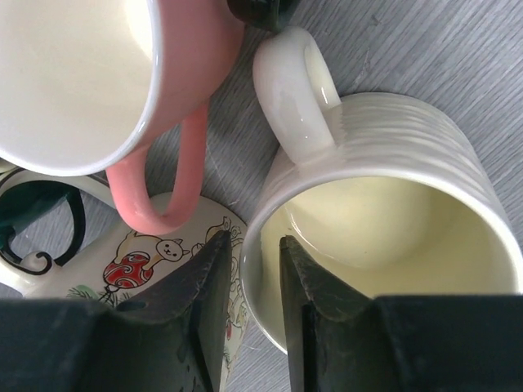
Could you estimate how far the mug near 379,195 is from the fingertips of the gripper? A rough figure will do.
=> 0.08 m.
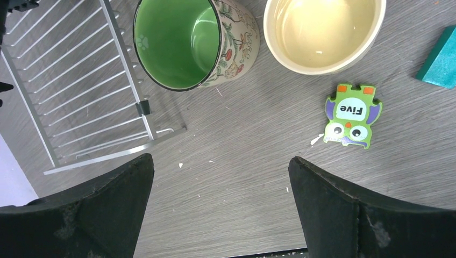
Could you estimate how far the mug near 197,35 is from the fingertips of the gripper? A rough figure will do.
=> 0.23 m.
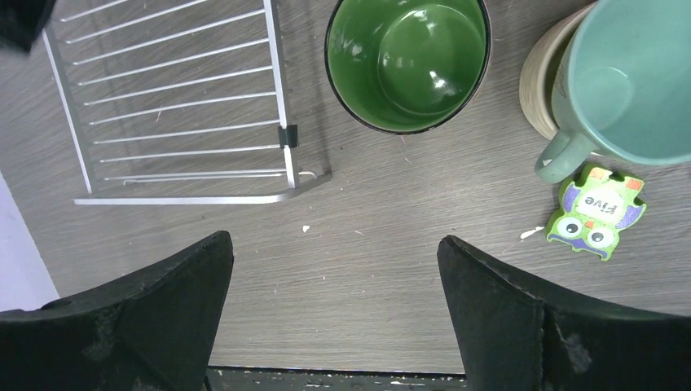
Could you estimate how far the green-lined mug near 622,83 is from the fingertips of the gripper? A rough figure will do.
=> 0.21 m.
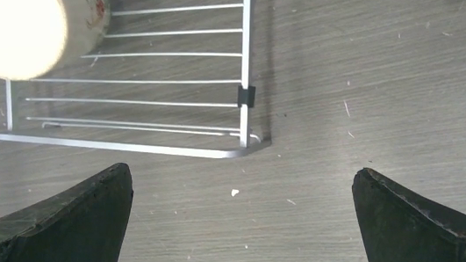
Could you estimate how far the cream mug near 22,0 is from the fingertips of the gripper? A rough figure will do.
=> 0.25 m.
